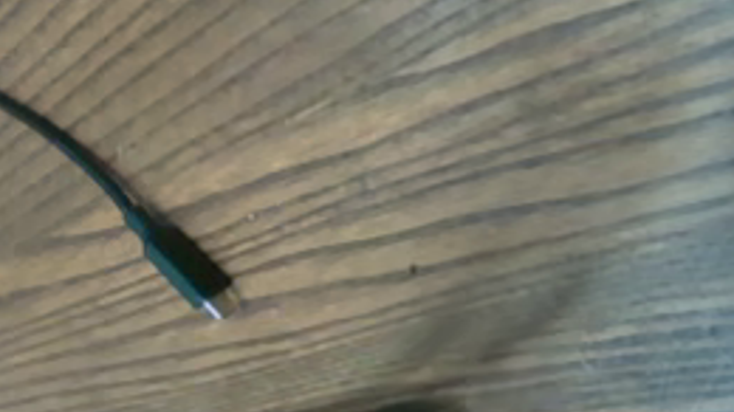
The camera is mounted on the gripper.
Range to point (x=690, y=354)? I'd say 195 millimeters.
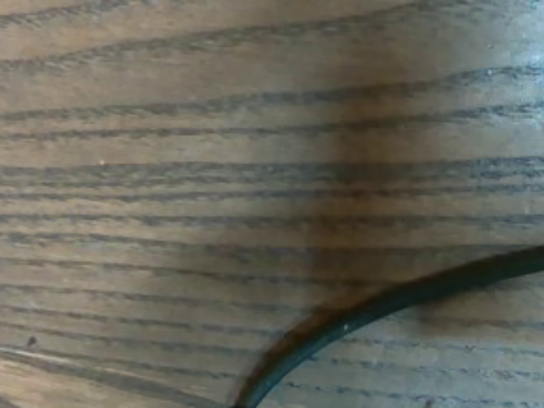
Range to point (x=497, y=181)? I'd say 105 millimeters.
